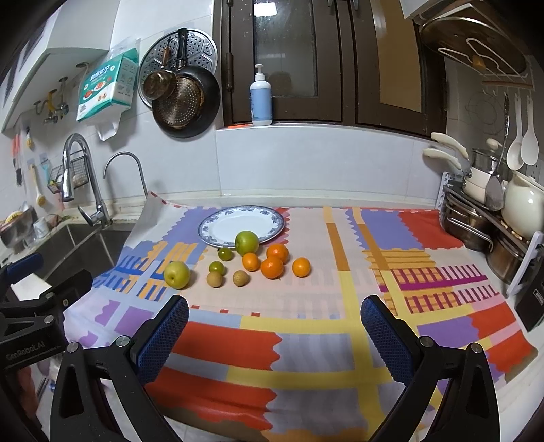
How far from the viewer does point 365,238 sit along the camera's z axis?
475 mm

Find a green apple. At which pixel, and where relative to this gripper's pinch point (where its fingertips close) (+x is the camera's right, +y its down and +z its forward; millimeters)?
[247,242], offset (-54, -19, 266)

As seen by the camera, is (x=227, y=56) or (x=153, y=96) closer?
(x=153, y=96)

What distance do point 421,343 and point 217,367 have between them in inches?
9.46

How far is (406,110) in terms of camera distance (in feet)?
1.60

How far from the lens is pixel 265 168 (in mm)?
582

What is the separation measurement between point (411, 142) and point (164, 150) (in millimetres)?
767

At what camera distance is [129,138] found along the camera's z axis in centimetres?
54.6

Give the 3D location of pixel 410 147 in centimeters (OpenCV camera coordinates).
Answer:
(40.2, -25.8, 49.1)

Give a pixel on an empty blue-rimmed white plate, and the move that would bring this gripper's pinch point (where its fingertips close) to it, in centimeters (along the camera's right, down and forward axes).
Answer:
[241, 224], offset (-8.9, -6.0, 41.9)

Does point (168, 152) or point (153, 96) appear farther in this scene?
point (168, 152)

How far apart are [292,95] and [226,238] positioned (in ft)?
1.52

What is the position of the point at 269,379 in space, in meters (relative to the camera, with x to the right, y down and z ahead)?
(-0.007, 0.173, 0.207)

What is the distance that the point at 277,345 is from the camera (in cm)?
25.1

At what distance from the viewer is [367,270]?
0.38m

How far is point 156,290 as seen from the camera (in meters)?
0.34

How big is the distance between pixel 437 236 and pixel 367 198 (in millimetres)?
245

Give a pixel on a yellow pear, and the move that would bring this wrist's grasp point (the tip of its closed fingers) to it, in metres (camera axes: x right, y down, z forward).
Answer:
(177,274), offset (-0.168, 0.033, 0.197)

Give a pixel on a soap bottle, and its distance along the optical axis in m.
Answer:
(261, 97), 0.481 m

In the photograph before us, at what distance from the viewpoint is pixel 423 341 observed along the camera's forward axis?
6.1 centimetres

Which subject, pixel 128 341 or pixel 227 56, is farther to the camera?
pixel 227 56

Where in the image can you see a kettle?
(524, 204)
